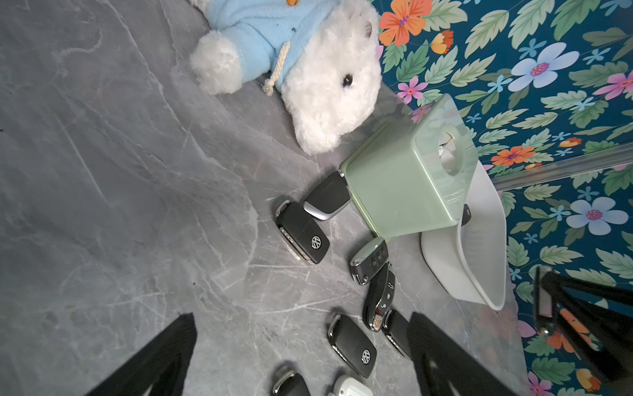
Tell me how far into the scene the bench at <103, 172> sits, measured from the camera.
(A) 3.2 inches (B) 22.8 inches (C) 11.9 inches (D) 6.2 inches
(D) 6.2 inches
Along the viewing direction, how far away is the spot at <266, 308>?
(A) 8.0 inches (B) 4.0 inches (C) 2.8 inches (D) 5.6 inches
(A) 8.0 inches
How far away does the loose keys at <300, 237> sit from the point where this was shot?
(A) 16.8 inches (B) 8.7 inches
(B) 8.7 inches
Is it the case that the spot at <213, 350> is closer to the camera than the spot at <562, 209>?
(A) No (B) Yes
(B) Yes
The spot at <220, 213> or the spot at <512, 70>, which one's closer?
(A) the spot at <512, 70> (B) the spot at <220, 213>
(B) the spot at <220, 213>
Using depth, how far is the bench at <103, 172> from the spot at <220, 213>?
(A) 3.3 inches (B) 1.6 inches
(A) 3.3 inches
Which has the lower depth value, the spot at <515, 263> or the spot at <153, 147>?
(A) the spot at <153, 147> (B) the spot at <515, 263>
(A) the spot at <153, 147>
